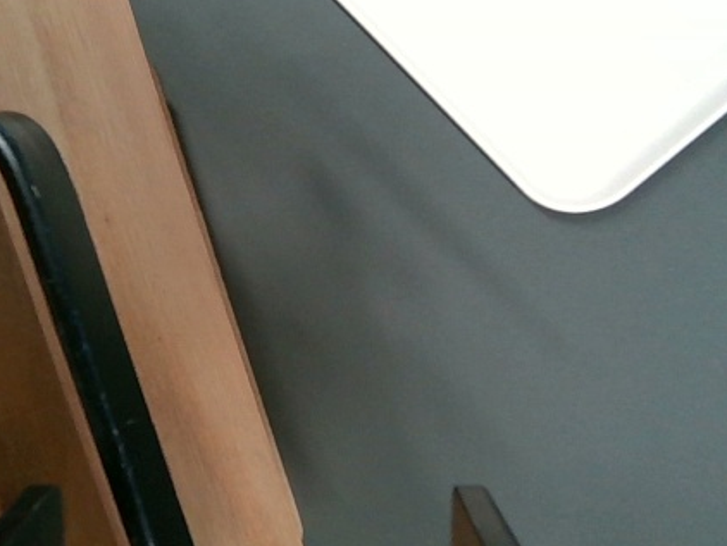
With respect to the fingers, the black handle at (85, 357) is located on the left.
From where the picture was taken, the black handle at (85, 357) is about 0.151 metres away.
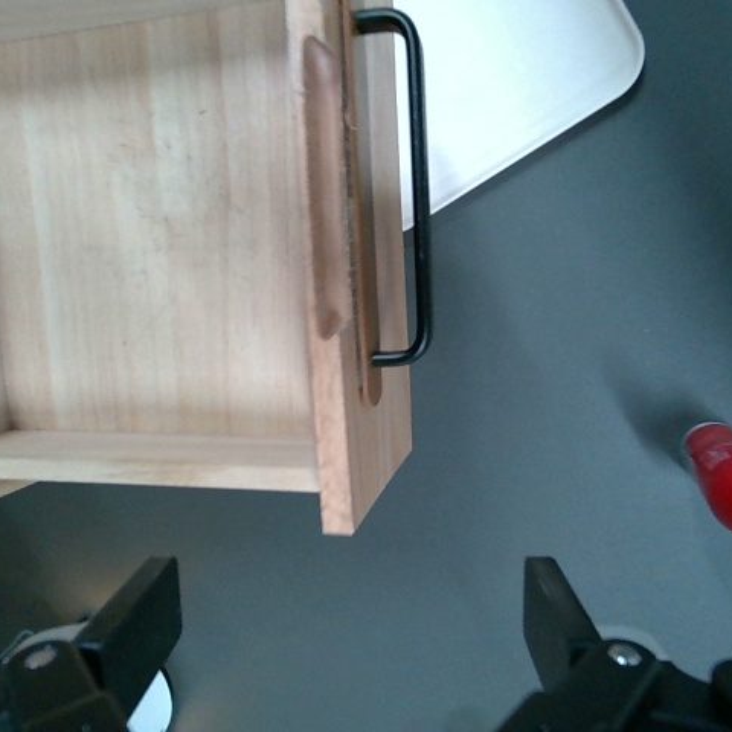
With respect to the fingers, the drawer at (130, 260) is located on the left.
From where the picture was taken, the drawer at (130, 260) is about 0.391 metres away.
